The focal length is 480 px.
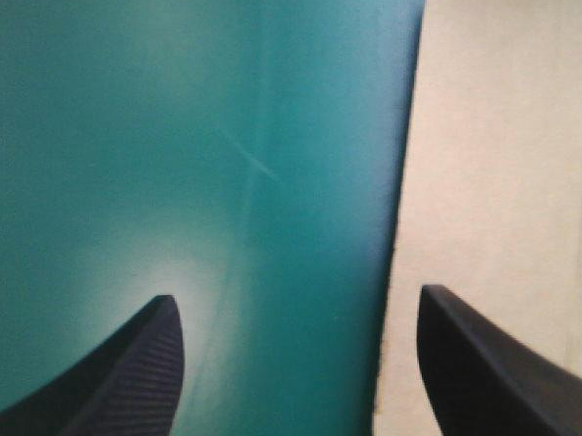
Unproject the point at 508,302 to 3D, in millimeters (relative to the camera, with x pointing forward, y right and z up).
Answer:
(261, 115, -45)

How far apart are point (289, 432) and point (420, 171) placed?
0.163 metres

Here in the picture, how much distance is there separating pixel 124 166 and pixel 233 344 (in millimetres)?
121

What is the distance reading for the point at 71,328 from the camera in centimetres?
25.8

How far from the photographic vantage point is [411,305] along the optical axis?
0.269m

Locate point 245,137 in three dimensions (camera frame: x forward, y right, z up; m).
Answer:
(0.296, -0.028, 0.050)

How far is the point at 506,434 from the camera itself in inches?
2.97

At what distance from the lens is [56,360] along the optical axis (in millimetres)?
253

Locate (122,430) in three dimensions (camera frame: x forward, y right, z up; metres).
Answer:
(0.084, -0.028, -0.036)

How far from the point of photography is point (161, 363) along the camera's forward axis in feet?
0.340

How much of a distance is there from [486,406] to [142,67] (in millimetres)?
274

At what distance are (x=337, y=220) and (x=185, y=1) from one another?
176 mm

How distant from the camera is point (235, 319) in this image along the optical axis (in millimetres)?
285

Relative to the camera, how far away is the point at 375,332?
0.892 feet

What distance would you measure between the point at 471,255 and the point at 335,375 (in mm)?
100

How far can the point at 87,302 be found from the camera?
0.265m

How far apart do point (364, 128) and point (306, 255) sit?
8.2 centimetres

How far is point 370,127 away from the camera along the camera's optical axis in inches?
11.18
